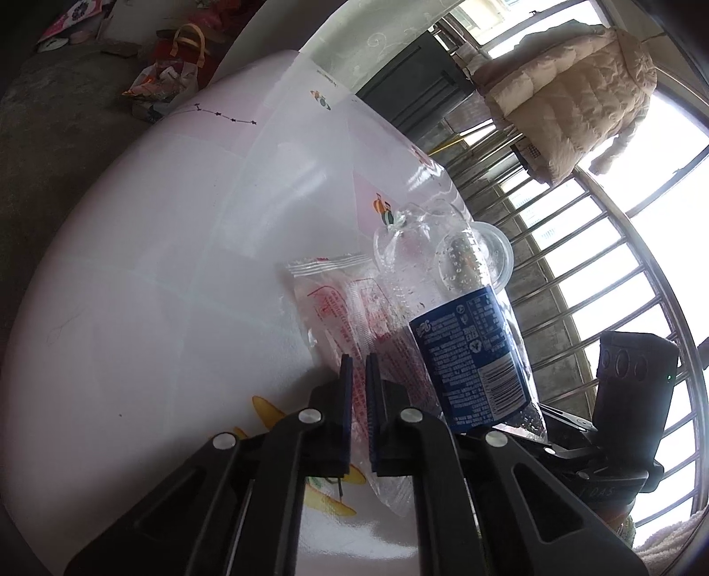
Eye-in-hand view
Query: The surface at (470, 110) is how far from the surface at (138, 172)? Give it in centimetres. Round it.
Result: 156 cm
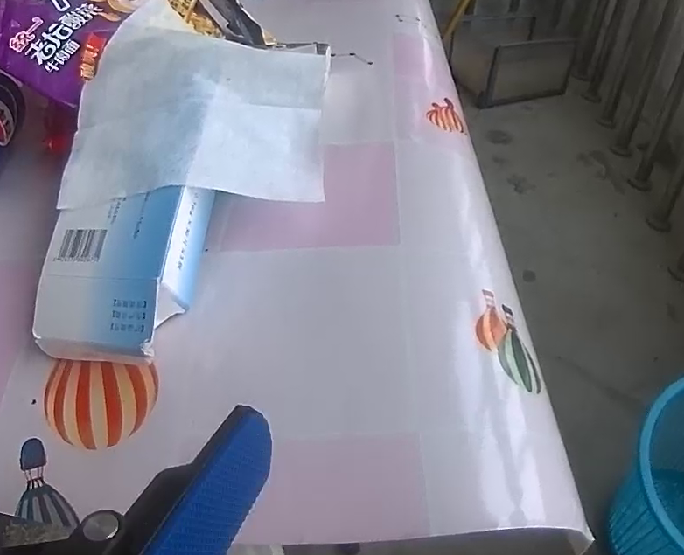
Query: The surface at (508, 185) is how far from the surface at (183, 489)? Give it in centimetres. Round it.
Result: 104 cm
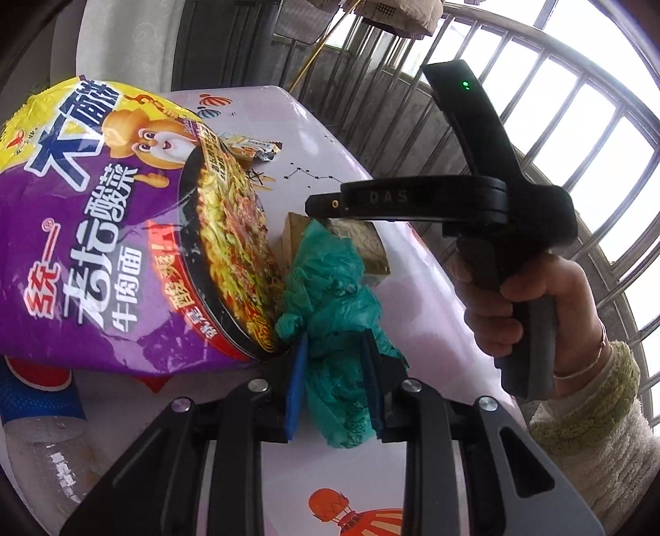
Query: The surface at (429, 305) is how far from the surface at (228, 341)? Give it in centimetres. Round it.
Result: 18 cm
